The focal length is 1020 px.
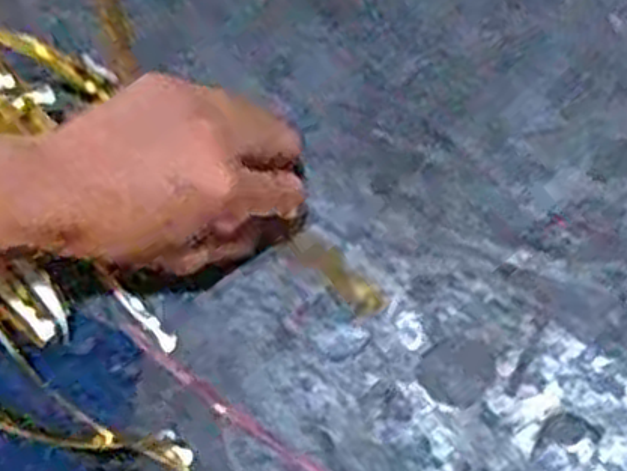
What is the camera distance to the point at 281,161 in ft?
1.601

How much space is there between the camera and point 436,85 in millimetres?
574

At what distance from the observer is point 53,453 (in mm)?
525

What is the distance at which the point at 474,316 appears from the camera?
1.751 feet

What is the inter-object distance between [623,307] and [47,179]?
11.54 inches

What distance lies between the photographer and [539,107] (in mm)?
567

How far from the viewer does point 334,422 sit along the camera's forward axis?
0.536 meters

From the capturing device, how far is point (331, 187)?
552mm

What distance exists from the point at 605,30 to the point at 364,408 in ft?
0.831

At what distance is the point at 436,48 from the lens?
582mm

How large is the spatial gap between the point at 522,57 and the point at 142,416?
286 mm

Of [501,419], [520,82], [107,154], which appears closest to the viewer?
[107,154]

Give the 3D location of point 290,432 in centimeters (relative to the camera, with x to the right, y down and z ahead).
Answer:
(-1.1, 10.3, 53.9)

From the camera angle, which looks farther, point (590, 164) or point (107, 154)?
point (590, 164)

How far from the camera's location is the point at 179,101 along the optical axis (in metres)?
0.470

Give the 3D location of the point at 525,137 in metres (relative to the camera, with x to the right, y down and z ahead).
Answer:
(0.119, -0.055, 0.564)

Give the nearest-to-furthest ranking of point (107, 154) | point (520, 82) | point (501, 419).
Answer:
point (107, 154), point (501, 419), point (520, 82)

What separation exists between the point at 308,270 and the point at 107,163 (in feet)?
0.439

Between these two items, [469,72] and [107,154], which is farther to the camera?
[469,72]

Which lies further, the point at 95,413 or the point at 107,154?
the point at 95,413

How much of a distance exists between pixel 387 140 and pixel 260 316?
118mm

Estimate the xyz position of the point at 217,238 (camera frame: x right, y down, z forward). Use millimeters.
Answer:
(-45, 1, 496)

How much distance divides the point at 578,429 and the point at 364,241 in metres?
0.148
